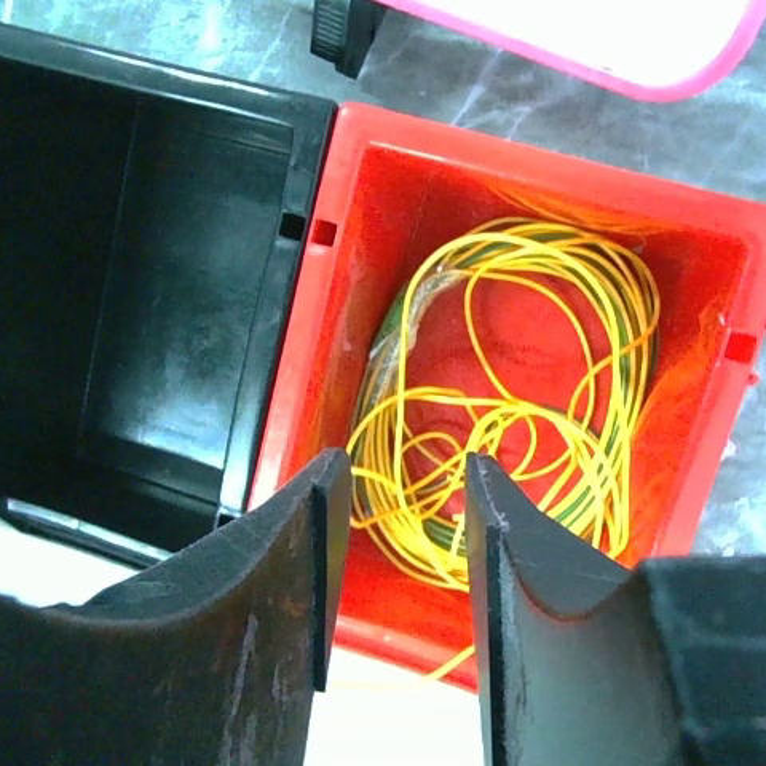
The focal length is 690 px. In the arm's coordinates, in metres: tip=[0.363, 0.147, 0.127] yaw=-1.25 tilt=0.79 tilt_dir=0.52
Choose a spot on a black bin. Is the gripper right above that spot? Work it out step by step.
Black bin: pixel (126, 166)
Going straight down, the gripper lands at: (475, 402)
Error right in the picture ≈ -0.141 m
Error up in the picture ≈ 0.091 m
Picture right, in the arm's axes = (cos(yaw), sin(yaw)) = (cos(-1.25), sin(-1.25)) = (0.315, -0.949)
Picture up, in the arm's axes = (-sin(yaw), cos(yaw)) = (0.949, 0.315)
Move = error right × picture right + error up × picture up = -0.141 × (0.315, -0.949) + 0.091 × (0.949, 0.315) = (0.042, 0.162) m
Target = tip + move = (0.363, 0.147) + (0.042, 0.162) = (0.405, 0.309) m
Distance to move = √(0.042² + 0.162²) = 0.167 m
Lined up (within 0.02 m)? 0.167 ≥ 0.02, so no
